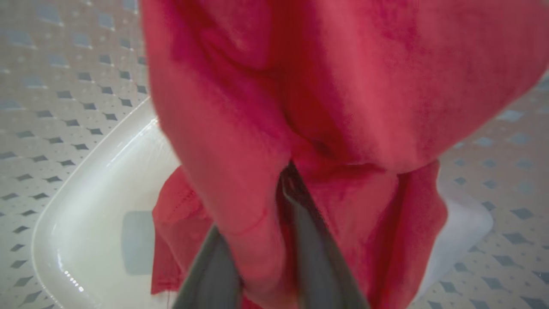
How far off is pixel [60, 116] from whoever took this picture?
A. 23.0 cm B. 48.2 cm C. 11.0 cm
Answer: C
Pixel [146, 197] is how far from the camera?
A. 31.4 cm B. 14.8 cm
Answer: B
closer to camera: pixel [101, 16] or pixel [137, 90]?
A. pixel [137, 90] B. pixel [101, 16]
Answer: B
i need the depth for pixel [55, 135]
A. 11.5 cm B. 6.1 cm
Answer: A
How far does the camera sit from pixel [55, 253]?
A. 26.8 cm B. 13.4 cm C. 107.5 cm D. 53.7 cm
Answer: B
